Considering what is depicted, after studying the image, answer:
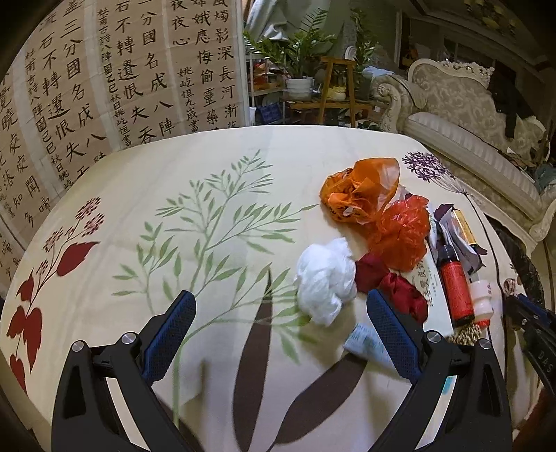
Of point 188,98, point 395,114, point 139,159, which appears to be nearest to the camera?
point 139,159

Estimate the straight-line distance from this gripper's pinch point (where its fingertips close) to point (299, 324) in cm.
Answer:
2.9

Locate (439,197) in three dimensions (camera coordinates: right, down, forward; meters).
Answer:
(0.212, -0.048, 0.223)

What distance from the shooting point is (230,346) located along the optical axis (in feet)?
0.402

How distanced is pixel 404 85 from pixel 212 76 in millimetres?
1283

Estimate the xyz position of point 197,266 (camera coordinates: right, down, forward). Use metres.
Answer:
(-0.068, 0.027, 0.165)

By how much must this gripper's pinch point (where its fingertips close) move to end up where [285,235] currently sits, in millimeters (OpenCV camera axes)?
(4, -33, 56)

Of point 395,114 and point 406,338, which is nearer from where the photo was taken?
point 406,338

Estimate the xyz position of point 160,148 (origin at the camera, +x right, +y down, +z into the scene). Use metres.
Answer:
(-0.237, -0.167, 0.347)

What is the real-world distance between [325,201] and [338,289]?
104mm

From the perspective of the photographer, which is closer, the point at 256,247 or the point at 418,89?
the point at 256,247

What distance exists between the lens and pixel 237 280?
15.7 cm

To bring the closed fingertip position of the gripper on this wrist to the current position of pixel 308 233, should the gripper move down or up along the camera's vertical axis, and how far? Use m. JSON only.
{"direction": "up", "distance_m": 0.035}

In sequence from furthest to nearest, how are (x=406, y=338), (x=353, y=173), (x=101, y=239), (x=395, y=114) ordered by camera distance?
(x=395, y=114)
(x=101, y=239)
(x=353, y=173)
(x=406, y=338)

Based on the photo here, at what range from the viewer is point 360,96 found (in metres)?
1.040

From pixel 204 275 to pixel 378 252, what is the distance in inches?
5.42

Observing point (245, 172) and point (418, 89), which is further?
point (418, 89)

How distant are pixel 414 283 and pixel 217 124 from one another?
0.996 m

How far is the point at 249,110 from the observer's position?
92.6 centimetres

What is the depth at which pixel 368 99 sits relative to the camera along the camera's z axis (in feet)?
3.511

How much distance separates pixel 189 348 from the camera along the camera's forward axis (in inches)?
4.69

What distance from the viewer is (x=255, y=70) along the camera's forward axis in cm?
119.6

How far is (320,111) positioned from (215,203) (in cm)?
108.5

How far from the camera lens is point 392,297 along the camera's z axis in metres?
0.113

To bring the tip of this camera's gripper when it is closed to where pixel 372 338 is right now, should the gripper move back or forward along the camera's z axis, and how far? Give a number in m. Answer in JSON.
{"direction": "back", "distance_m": 0.019}

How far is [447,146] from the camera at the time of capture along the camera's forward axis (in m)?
1.020

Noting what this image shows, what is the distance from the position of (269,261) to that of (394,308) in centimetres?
10.4
